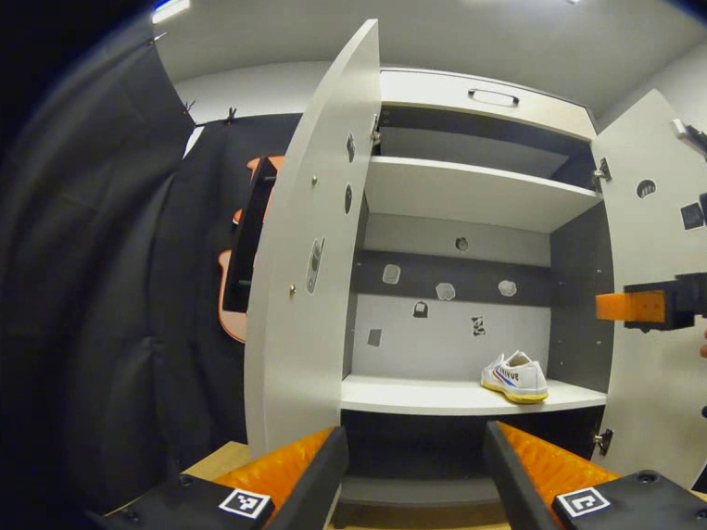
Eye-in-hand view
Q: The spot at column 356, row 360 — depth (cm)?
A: 60.4
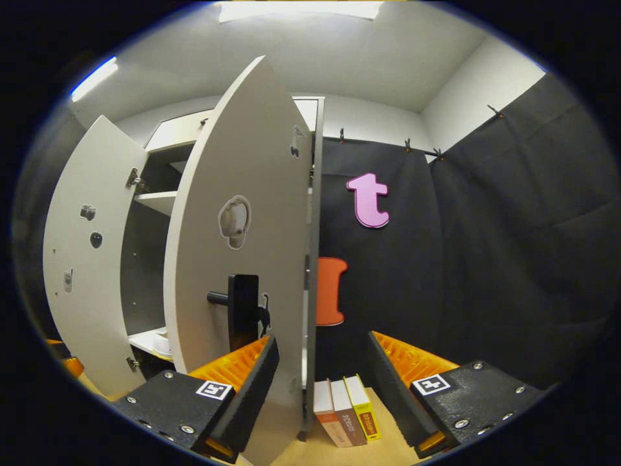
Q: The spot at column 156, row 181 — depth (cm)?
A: 48.6
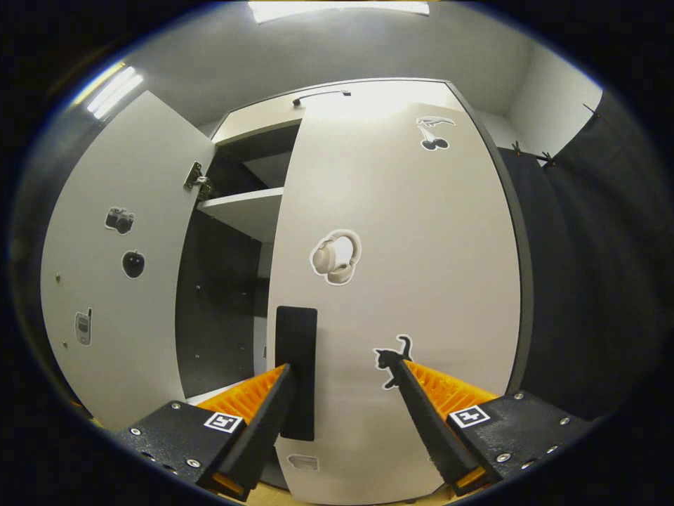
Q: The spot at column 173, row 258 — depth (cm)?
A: 30.5
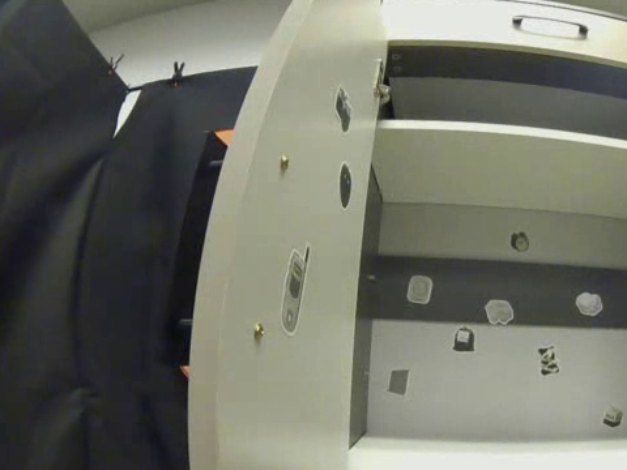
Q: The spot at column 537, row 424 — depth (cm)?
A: 50.4
